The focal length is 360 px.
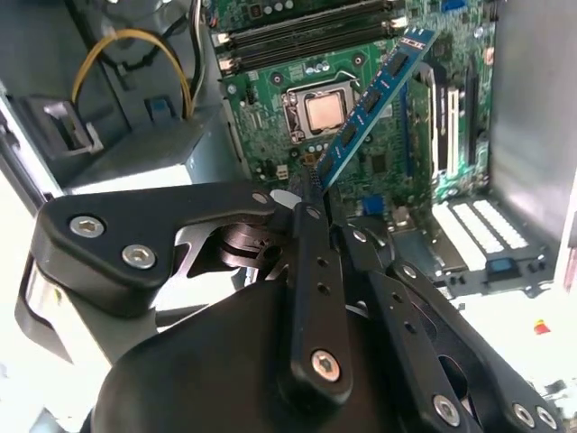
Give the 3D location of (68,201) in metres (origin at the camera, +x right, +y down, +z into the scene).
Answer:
(-0.048, -0.003, 0.078)

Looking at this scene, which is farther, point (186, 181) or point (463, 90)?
point (463, 90)

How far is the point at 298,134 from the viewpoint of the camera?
0.352 metres

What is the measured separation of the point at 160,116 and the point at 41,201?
0.538ft

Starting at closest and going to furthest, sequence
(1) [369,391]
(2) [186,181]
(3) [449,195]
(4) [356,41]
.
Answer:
(1) [369,391] < (2) [186,181] < (4) [356,41] < (3) [449,195]

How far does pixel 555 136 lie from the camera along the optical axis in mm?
260

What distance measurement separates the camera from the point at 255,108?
0.342 meters

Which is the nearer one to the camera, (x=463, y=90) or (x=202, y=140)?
(x=202, y=140)

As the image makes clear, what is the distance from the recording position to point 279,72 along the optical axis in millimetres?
325

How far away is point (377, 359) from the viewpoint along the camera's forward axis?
81 millimetres

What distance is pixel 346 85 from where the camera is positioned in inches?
12.82

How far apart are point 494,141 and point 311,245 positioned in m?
0.328

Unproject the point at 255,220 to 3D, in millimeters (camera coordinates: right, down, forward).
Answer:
(-10, 2, 111)

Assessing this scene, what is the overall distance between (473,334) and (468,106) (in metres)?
0.296

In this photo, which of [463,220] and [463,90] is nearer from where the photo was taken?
[463,90]

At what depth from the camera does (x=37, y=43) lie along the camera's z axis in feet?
0.800

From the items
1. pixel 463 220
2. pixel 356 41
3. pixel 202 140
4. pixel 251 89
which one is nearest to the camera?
pixel 202 140

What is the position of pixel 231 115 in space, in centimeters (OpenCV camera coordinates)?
(-5.5, -9.7, 35.0)

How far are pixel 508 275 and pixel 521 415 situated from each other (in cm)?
22.6

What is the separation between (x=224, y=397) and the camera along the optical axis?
60mm

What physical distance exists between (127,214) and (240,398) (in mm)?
48

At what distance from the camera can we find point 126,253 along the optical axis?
7.4 cm

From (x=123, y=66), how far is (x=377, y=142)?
0.254 meters
